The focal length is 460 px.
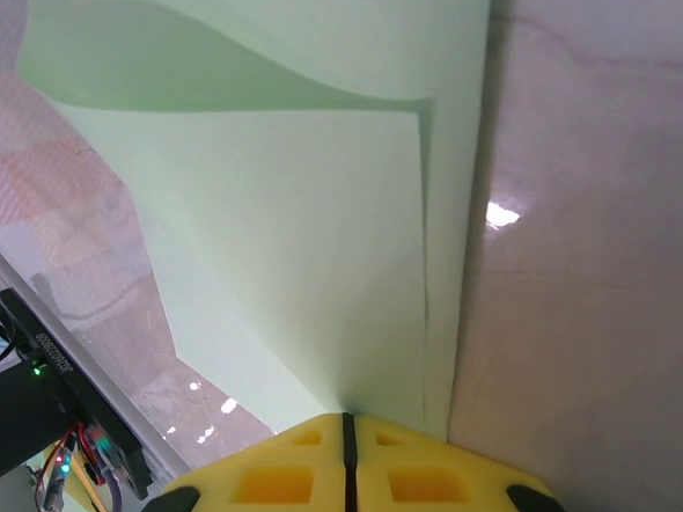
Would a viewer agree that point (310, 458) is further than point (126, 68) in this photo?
No

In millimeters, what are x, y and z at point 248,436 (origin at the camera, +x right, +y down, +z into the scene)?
(-28, 55, 137)

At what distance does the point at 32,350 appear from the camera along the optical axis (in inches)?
12.95

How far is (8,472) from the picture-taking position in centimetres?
29.1

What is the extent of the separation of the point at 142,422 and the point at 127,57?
20.8cm

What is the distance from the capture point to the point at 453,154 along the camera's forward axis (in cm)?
5.1

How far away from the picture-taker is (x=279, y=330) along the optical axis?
95mm

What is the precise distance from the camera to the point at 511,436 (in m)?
0.065

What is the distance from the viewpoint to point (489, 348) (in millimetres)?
61

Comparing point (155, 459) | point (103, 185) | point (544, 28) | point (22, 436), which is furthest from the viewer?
point (22, 436)

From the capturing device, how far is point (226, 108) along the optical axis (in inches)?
2.94

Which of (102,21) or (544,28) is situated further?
(102,21)

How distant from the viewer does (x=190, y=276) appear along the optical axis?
4.49 inches

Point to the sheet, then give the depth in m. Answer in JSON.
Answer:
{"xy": [271, 242], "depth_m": 0.082}

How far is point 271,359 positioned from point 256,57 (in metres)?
0.064

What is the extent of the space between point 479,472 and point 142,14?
9.3cm

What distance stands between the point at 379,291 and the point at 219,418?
10.4cm

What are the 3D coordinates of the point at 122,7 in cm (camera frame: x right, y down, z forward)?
(-4.0, -4.5, 8.3)
